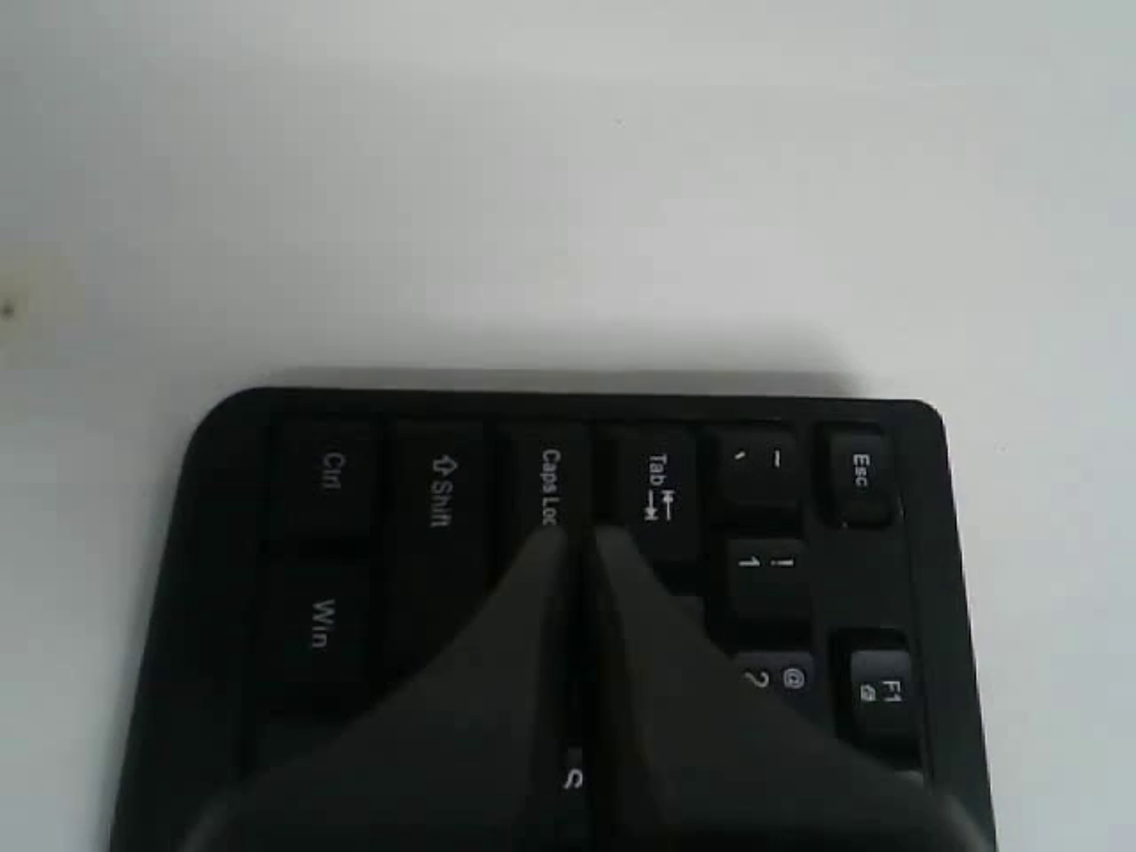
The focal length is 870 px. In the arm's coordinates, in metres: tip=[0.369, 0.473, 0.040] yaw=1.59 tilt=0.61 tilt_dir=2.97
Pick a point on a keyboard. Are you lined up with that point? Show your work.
Keyboard: at (348, 522)
Spot straight below the gripper: (537, 628)
Error right in the picture ≈ -0.035 m
Error up in the picture ≈ 0.018 m
Picture right, in the arm's axes = (cos(yaw), sin(yaw)) = (cos(1.59), sin(1.59)) = (-0.019, 1.000)
Picture up, in the arm's axes = (-sin(yaw), cos(yaw)) = (-1.000, -0.019)
Move = error right × picture right + error up × picture up = -0.035 × (-0.019, 1.000) + 0.018 × (-1.000, -0.019) = (-0.017, -0.035) m
Target = tip + move = (0.369, 0.473) + (-0.017, -0.035) = (0.352, 0.438) m
Length of the move = √((-0.017)² + (-0.035)²) = 0.039 m
Lined up (within 0.02 m)? 0.039 ≥ 0.02, so no
